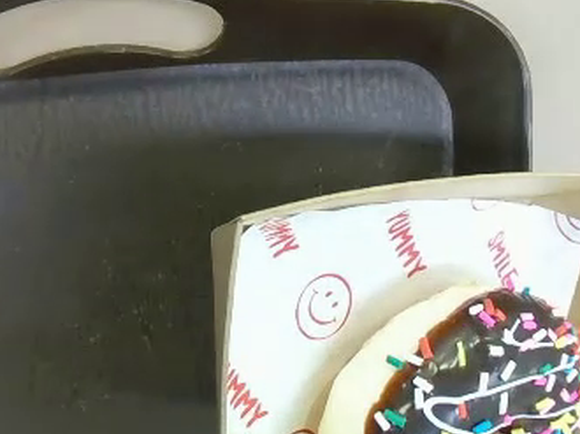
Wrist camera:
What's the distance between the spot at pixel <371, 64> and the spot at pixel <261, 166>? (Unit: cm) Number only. 5.4
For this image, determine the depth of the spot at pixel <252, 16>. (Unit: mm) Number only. 201
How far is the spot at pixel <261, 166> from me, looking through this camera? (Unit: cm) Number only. 22.0
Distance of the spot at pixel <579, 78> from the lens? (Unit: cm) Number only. 24.7
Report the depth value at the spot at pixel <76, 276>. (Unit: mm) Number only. 212
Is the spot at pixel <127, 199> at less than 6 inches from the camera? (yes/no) No
